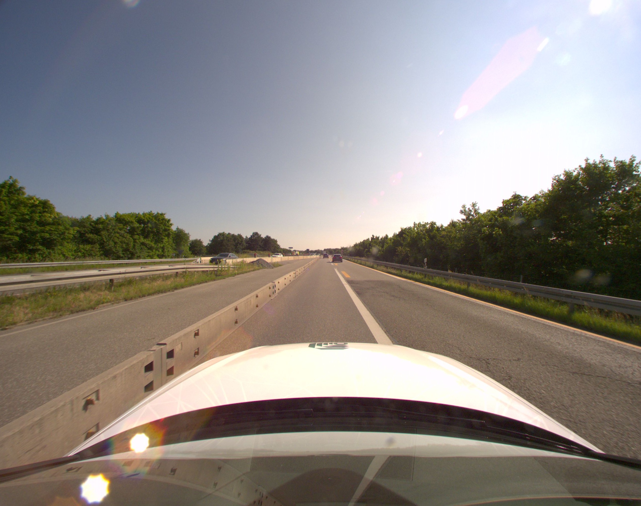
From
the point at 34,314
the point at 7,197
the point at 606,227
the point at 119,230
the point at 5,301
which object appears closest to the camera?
the point at 34,314

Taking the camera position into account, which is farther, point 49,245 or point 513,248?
point 49,245

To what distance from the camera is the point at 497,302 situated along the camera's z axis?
791 centimetres

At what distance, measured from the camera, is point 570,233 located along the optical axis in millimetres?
10668

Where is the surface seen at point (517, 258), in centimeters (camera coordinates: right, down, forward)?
(1087, 40, 1351)

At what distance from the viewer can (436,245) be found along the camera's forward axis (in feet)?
71.3

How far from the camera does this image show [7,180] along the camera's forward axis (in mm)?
21860

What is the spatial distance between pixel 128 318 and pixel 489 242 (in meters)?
17.8

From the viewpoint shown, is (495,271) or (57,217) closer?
(495,271)

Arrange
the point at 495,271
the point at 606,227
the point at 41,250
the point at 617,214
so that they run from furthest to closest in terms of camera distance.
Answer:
the point at 41,250, the point at 495,271, the point at 606,227, the point at 617,214

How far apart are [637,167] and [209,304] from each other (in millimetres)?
18649

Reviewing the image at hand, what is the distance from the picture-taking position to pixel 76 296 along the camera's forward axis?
654 cm

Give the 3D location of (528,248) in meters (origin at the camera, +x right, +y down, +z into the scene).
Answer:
(10.39, -0.17, 12.26)

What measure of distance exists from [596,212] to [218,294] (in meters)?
16.8

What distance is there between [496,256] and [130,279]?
723 inches

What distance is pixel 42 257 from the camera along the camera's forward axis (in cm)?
2331

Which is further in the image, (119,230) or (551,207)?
(119,230)

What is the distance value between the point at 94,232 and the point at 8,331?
132ft

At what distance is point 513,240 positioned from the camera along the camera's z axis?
1433cm

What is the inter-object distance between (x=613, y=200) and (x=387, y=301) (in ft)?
36.2

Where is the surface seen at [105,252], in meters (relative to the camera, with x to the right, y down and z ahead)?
(-32.01, 0.12, 34.97)

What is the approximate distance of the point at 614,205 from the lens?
28.7 ft

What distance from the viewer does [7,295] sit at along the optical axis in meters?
6.47
